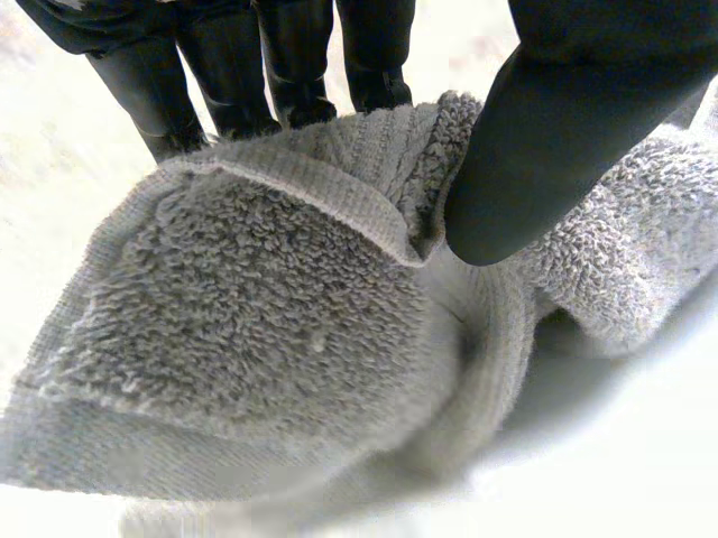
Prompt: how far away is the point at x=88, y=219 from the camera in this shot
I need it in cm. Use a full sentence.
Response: Measured from the camera, the point at x=88, y=219 is 56.0 centimetres away.

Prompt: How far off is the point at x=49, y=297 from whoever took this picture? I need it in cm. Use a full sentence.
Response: The distance from the camera to the point at x=49, y=297 is 55.7 centimetres.

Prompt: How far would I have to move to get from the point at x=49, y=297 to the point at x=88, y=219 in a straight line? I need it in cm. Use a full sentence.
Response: In the real scene, the point at x=49, y=297 and the point at x=88, y=219 are separated by 11.1 centimetres, point to point.

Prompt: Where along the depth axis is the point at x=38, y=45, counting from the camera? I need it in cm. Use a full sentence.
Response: From the lens, the point at x=38, y=45 is about 50.4 centimetres away.

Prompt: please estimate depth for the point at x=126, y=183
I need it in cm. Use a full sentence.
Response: The estimated depth of the point at x=126, y=183 from the camera is 57.1 centimetres.

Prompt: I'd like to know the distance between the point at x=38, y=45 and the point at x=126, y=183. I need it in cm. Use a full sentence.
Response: The distance separating the point at x=38, y=45 and the point at x=126, y=183 is roughly 17.3 centimetres.

